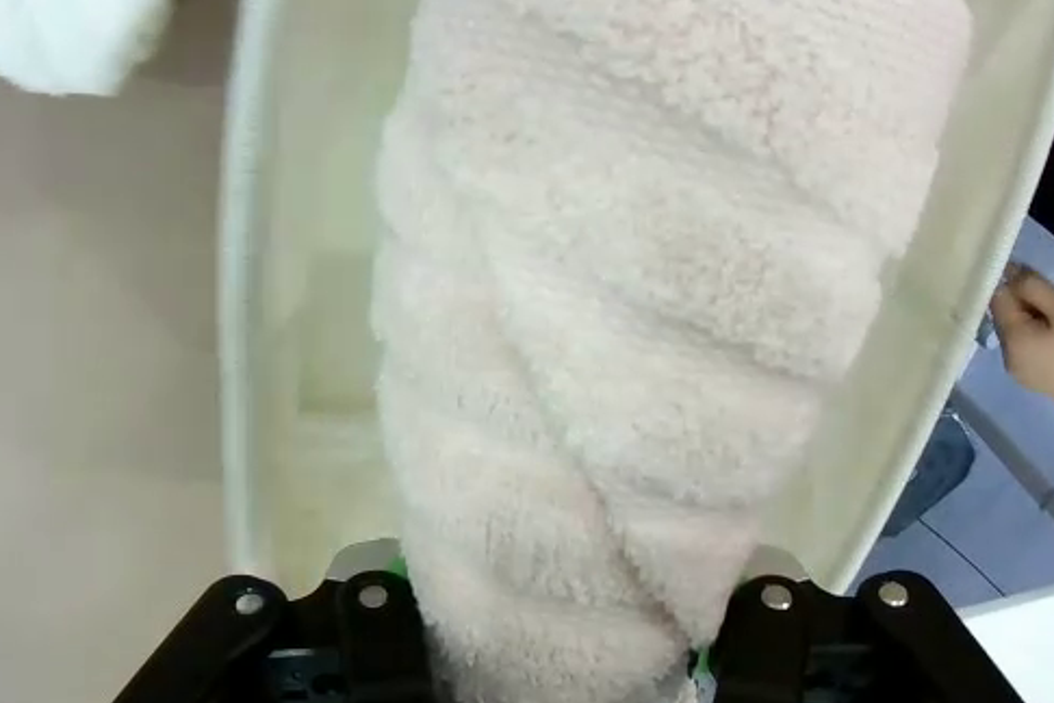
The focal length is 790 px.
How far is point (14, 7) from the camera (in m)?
0.15
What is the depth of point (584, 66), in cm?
7.8
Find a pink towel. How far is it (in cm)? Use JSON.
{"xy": [658, 311], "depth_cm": 8.5}
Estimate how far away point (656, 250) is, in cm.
8.3
